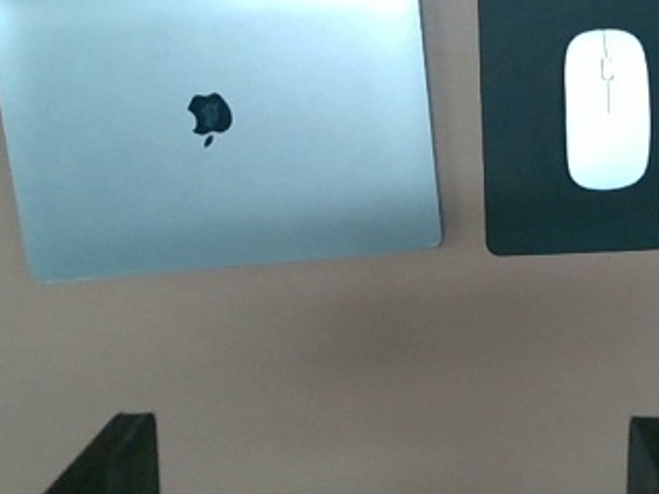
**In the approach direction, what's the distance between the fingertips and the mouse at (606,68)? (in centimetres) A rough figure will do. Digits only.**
41

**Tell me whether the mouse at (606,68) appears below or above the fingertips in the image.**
above

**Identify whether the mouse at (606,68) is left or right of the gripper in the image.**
right

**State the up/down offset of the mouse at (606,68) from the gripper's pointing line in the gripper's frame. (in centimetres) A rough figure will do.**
7 up

